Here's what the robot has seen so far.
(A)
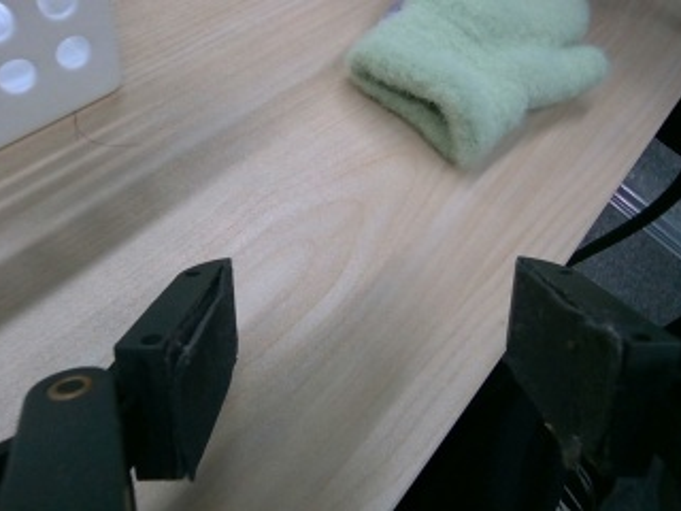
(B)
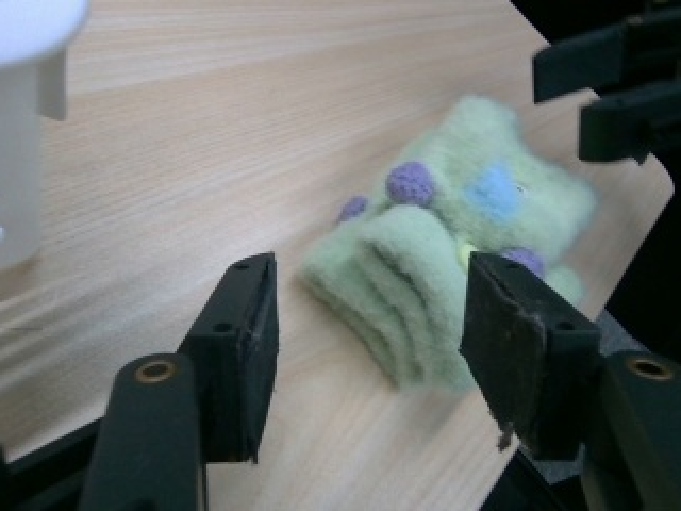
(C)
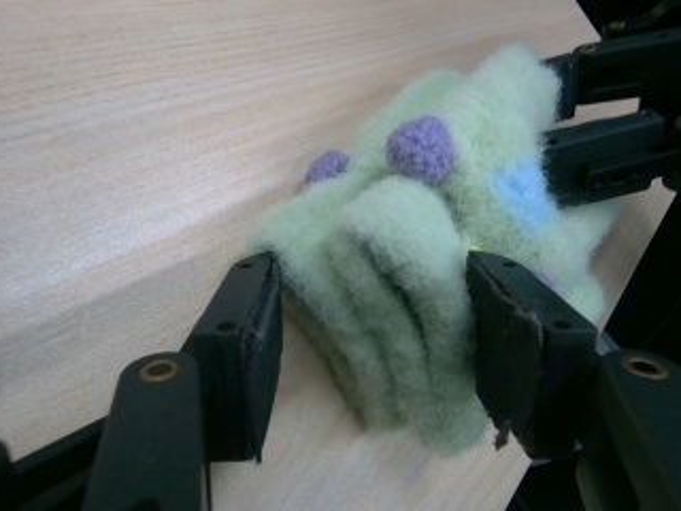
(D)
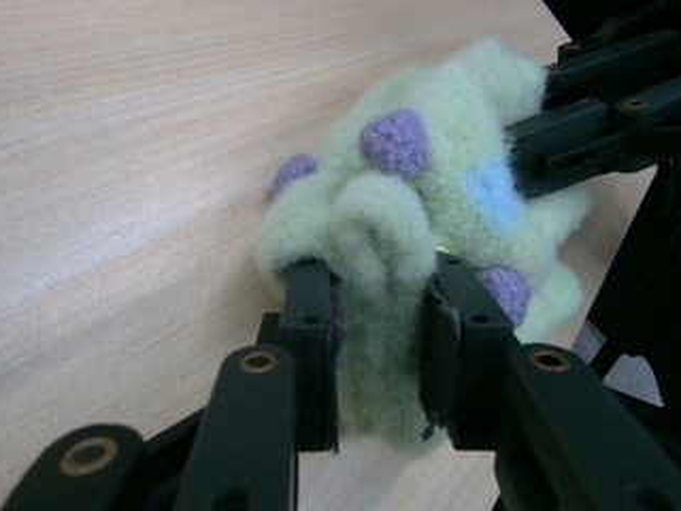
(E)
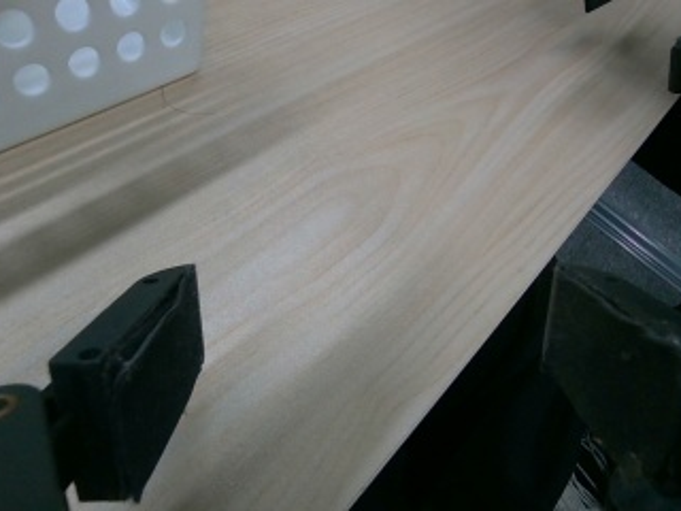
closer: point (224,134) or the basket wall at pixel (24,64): The basket wall at pixel (24,64)
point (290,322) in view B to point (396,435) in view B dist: 5.0cm
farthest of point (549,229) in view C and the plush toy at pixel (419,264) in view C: Point (549,229) in view C
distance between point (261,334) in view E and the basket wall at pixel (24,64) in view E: 9.4cm
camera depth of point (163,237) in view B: 14.5cm
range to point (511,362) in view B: 8.0cm
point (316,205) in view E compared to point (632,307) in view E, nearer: Point (632,307) in view E
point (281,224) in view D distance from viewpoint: 9.4cm
